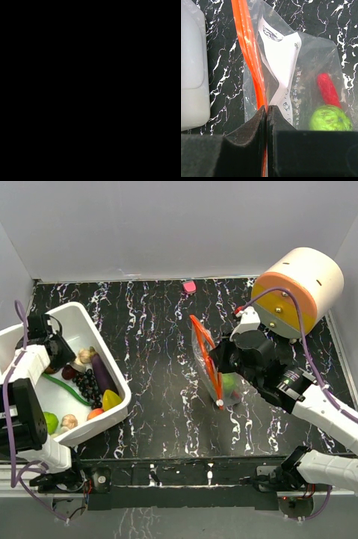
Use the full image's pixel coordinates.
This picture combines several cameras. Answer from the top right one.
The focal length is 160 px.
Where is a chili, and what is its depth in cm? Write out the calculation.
Pixel: (327, 89)
Endpoints: (321, 73), (334, 105)
Size in the image = sqrt((334 - 321)^2 + (105 - 73)^2) = 35 px
True size: about 7.7 cm
Distance from the camera = focal length * true size / size in the image = 160 * 7.7 / 35 = 35.2 cm
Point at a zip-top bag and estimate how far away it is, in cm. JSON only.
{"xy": [305, 66], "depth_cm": 36.9}
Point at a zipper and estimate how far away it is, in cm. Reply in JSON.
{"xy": [249, 48], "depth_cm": 12.8}
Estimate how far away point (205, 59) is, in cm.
45.4
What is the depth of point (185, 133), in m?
0.451
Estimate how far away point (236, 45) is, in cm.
45.8
